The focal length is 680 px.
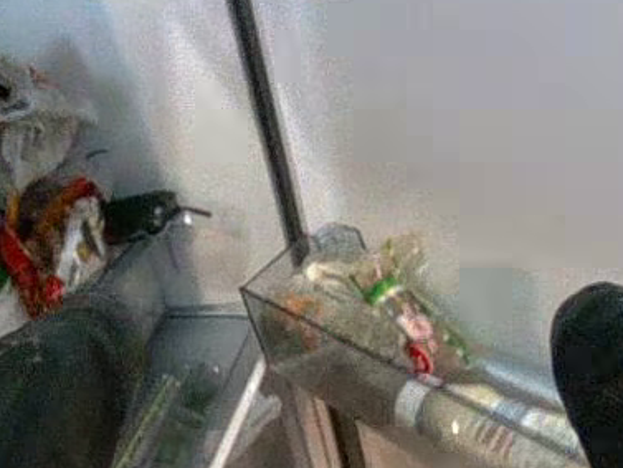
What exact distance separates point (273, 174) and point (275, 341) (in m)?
0.158

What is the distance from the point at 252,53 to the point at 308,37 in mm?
56

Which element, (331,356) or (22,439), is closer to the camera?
(22,439)

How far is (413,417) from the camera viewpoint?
1.533 feet

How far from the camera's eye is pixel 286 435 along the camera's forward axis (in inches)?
27.22

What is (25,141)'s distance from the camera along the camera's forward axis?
560 millimetres

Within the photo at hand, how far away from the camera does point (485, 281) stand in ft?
1.791

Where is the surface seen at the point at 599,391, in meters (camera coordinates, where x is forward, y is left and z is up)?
(0.085, -0.037, -0.020)

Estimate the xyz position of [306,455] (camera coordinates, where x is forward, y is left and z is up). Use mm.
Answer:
(810, 7, -276)

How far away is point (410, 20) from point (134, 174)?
12.04 inches

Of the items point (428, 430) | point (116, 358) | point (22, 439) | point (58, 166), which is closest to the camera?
point (22, 439)

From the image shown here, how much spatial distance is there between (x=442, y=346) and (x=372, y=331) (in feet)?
0.183

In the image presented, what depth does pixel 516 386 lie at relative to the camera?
500 mm

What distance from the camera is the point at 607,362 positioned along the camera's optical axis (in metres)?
0.085

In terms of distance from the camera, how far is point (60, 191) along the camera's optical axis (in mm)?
590

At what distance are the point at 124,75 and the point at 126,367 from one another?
1.819ft

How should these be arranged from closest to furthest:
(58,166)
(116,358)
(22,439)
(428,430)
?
(22,439), (116,358), (428,430), (58,166)

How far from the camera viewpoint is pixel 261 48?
558mm

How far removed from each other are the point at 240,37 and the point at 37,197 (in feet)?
0.734

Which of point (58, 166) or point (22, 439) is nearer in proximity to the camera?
point (22, 439)

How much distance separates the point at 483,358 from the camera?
1.720 feet

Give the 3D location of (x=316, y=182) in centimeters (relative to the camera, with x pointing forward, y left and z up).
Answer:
(60.1, -0.4, 4.5)
